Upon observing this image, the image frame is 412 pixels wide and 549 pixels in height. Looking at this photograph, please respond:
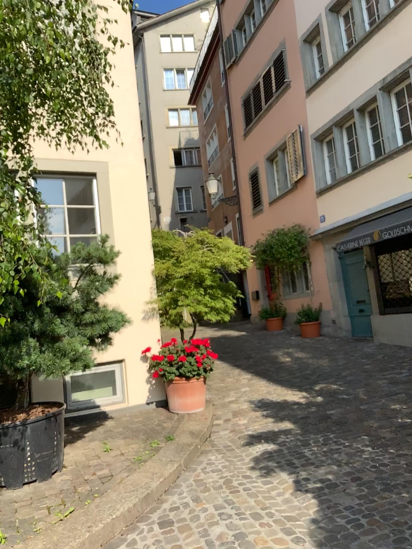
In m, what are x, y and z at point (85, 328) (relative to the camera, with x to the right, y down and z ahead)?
(-0.97, 0.44, 3.71)

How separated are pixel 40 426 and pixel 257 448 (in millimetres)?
1866

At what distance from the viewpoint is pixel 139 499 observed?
323 cm

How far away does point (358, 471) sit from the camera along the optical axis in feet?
11.2

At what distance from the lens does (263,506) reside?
3.05 metres

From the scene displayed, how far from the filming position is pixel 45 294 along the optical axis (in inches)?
139

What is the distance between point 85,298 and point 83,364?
0.54 metres

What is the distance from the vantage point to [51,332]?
3.56m

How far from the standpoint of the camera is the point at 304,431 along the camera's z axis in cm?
445

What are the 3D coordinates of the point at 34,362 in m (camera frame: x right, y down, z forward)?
(-1.34, 0.69, 3.57)

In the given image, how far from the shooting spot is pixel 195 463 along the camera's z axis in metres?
3.86

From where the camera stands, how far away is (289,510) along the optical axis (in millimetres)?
2973

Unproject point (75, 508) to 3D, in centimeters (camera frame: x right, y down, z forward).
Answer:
(-87, 155, 303)

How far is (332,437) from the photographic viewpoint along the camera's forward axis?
4188 millimetres
